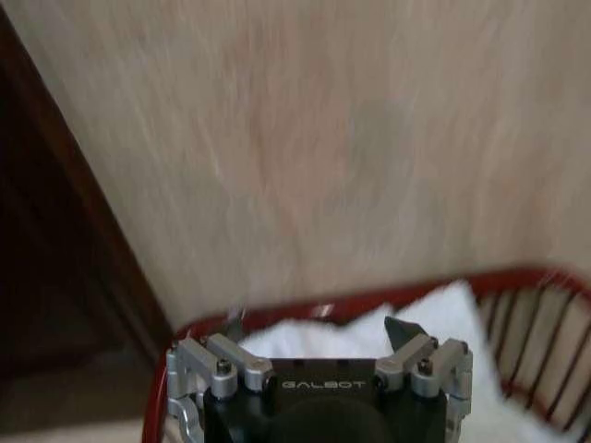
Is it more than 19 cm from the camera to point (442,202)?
yes

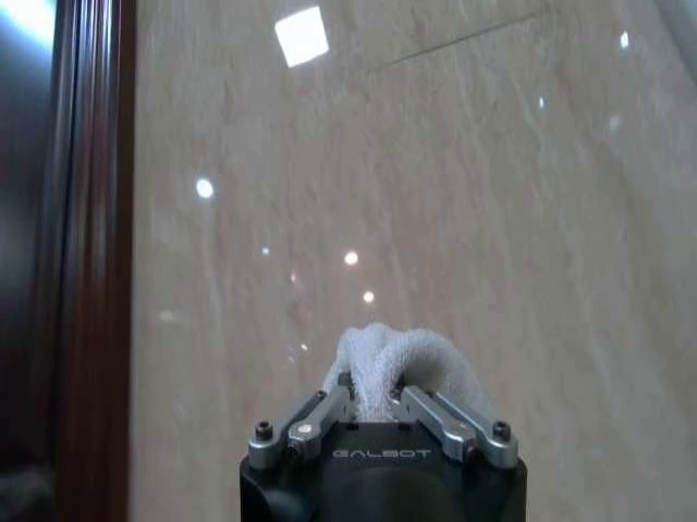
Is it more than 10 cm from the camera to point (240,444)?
yes

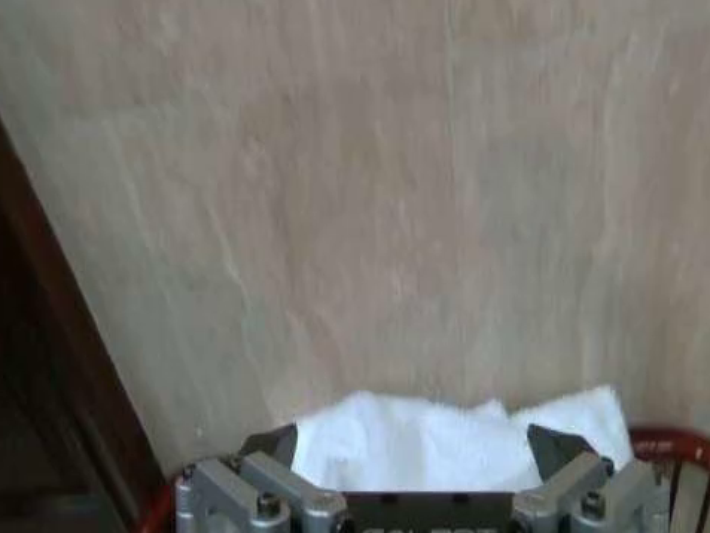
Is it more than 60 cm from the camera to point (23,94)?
no

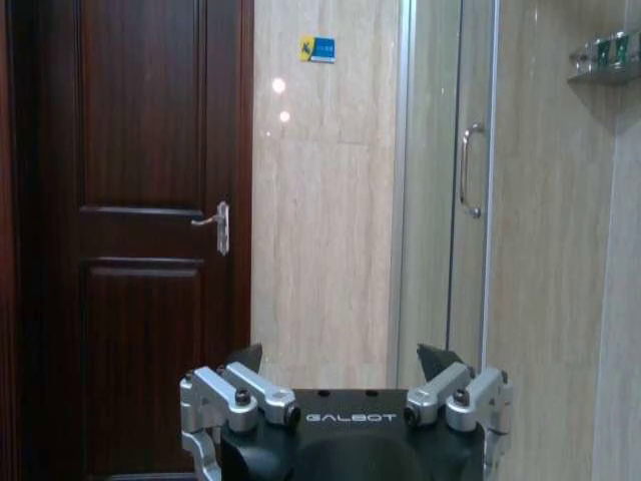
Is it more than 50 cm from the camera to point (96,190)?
yes

